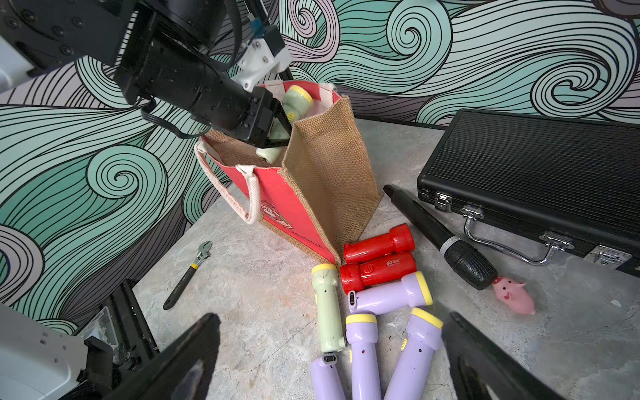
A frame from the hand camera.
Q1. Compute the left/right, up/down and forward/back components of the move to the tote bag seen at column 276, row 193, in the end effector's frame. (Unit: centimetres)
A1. Left 6.9 cm, down 4.5 cm, forward 21.5 cm

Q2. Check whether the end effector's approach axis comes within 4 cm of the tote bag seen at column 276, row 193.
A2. No

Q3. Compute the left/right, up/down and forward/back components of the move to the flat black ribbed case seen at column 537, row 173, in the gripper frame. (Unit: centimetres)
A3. Right 31.6 cm, down 3.3 cm, forward 25.8 cm

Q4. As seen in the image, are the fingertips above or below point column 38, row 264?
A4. Below

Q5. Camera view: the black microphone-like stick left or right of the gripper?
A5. Right

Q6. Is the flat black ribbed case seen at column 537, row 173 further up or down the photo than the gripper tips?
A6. Up

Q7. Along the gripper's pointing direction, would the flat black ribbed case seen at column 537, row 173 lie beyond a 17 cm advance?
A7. Yes

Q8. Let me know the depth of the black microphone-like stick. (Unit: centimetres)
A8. 37.3 cm

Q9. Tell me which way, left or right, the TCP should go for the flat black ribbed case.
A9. Right

